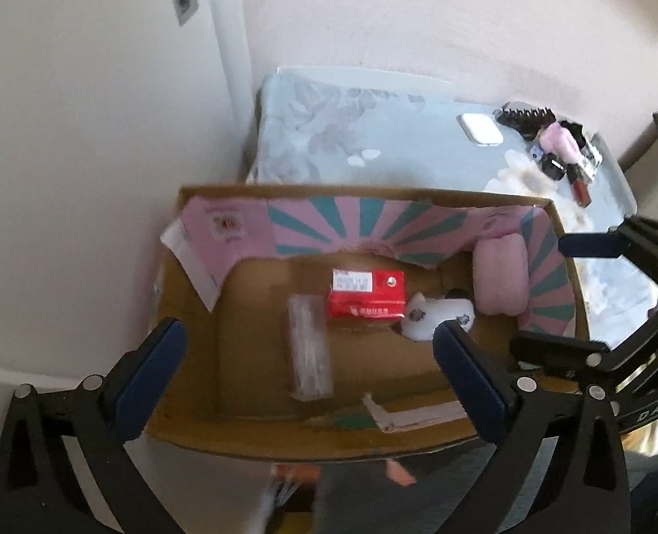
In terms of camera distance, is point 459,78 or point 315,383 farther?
point 459,78

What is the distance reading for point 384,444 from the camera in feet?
0.517

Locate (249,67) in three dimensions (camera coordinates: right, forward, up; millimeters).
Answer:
(-103, 318, 267)

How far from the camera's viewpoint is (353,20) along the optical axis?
0.898 ft

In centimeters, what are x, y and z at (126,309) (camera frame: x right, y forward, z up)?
(-14.9, 18.0, -3.4)

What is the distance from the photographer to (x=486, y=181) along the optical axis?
0.329 m

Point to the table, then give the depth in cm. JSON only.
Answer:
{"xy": [406, 146], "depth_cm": 33.9}

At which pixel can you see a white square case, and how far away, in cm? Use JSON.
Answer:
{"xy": [481, 129], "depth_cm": 36.6}

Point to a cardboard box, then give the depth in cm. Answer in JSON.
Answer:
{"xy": [196, 375], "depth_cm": 20.6}

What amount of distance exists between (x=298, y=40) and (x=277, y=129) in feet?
0.439

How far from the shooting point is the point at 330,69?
13.66 inches

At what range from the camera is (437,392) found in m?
0.242

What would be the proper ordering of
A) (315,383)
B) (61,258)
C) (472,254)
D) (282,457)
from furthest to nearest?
(472,254) > (315,383) > (282,457) > (61,258)

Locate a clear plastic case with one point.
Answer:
[308,351]

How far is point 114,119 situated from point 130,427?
18.1cm

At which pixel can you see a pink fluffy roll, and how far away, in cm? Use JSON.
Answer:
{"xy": [501, 275], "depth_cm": 25.0}

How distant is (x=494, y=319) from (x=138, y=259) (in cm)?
33.9

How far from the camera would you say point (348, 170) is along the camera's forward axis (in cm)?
31.5

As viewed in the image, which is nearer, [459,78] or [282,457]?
[282,457]

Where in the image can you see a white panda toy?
(435,320)

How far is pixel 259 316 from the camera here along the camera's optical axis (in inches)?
10.25

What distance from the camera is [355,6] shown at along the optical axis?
25.4cm

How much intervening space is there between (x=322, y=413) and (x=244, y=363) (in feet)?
0.267
